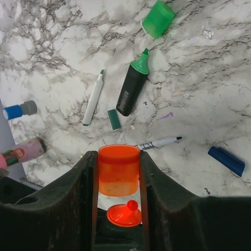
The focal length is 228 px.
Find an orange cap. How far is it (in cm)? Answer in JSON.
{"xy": [118, 173], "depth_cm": 14.0}
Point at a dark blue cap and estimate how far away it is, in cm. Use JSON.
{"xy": [226, 160], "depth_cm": 24.4}
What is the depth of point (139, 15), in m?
0.269
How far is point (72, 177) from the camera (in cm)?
9.7
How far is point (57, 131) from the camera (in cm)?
48.3
